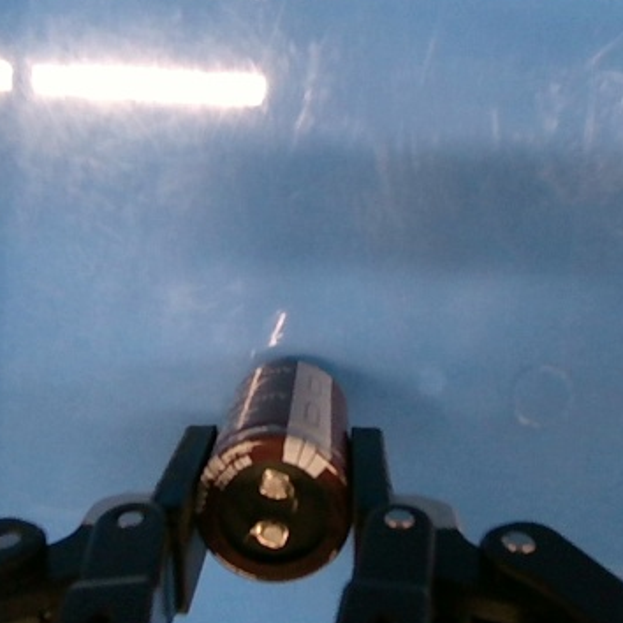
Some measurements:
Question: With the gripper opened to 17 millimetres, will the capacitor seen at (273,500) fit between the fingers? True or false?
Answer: False.

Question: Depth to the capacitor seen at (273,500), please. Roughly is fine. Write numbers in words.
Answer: One hundred thirty-one millimetres.

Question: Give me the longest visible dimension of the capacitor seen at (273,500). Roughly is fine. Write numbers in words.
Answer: Fifty-one millimetres.

